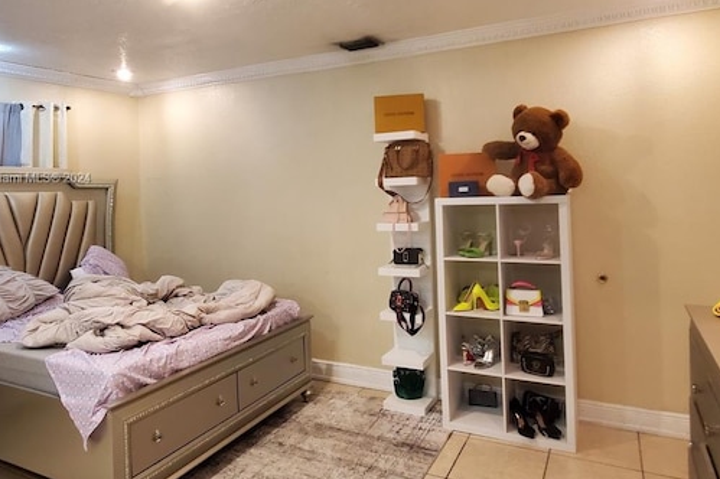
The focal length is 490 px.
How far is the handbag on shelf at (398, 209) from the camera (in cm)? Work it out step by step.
Opposite edges: (382, 217), (414, 217)
Real size parallel to the image plane ≈ 20.3 cm
Size in the image = 414 − 382 = 32 px
Depth = focal length × real size ÷ size in the image = 490 × 20.3 ÷ 32 = 310.8 cm
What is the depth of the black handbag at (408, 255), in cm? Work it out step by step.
Opposite edges: (392, 256), (424, 256)
Real size parallel to the image plane ≈ 20.4 cm
Size in the image = 424 − 392 = 32 px
Depth = focal length × real size ÷ size in the image = 490 × 20.4 ÷ 32 = 312.4 cm
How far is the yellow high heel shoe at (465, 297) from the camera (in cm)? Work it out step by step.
Opposite edges: (467, 285), (467, 311)
Real size parallel to the image plane ≈ 15.9 cm
Size in the image = 311 − 285 = 26 px
Depth = focal length × real size ÷ size in the image = 490 × 15.9 ÷ 26 = 299.7 cm
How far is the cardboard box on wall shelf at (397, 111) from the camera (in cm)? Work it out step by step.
Opposite edges: (373, 113), (426, 113)
Real size parallel to the image plane ≈ 34.1 cm
Size in the image = 426 − 373 = 53 px
Depth = focal length × real size ÷ size in the image = 490 × 34.1 ÷ 53 = 315.3 cm
